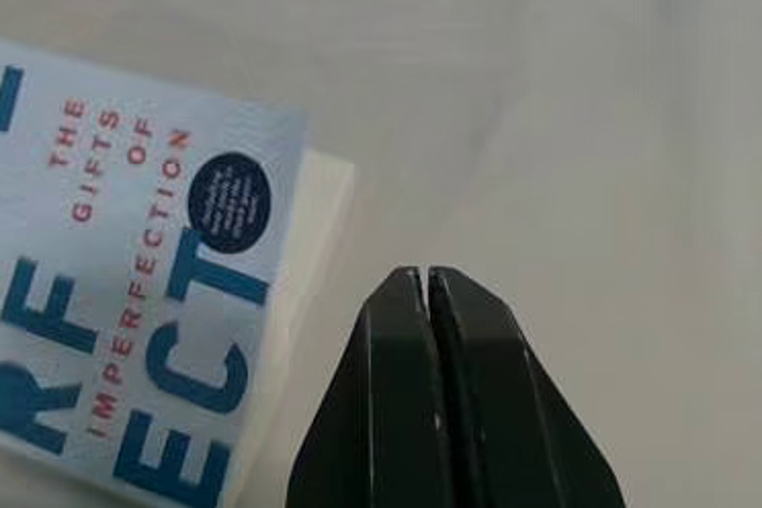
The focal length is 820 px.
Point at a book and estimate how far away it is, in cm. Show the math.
Position in the image: (41, 238)
Endpoints: (0, 445), (94, 66)
Span in pixels = sqrt((94 - 0)^2 + (445 - 66)^2) = 390 px
Physical span: about 14.5 cm
Distance from the camera = focal length * physical span / span in pixels = 820 * 14.5 / 390 = 30.5 cm
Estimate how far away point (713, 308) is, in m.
0.317
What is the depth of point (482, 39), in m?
0.376
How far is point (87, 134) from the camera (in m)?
0.308
